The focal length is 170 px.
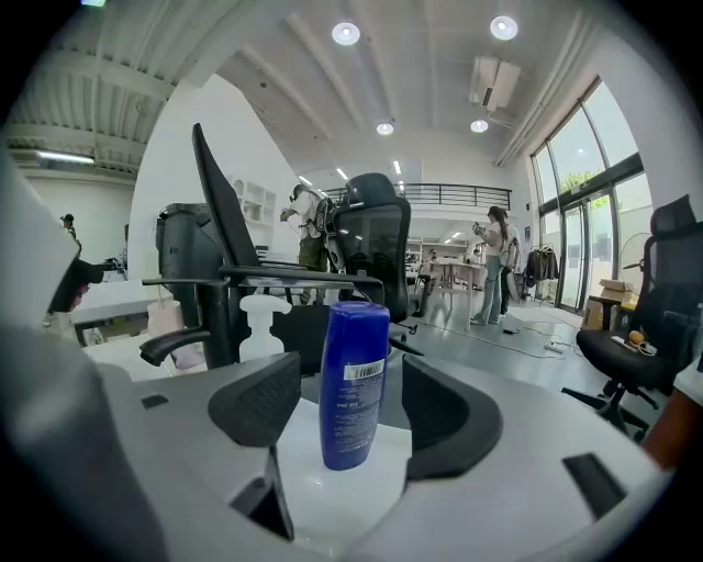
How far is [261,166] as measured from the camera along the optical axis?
2.43m

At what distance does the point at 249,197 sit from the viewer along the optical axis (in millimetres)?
2307

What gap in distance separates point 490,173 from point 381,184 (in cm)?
585.7

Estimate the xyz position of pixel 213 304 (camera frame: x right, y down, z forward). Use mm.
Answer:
(-170, 35, 167)

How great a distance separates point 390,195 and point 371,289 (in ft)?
1.86

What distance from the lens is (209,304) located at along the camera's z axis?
16.4 cm

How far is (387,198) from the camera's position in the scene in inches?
29.53

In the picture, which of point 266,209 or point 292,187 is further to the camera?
point 292,187

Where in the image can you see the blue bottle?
(353, 383)

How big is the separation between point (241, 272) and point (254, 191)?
2933mm

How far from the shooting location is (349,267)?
3.442ft

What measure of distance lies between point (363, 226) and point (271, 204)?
2692 millimetres

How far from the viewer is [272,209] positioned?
2826 mm

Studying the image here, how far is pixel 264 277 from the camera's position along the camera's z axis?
0.28 meters

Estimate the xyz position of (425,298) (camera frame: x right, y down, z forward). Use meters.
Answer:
(0.450, 0.135, 0.981)

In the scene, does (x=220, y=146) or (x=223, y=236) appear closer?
(x=223, y=236)

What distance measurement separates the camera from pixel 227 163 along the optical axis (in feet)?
5.95

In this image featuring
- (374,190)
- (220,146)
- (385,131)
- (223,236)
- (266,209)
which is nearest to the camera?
(223,236)
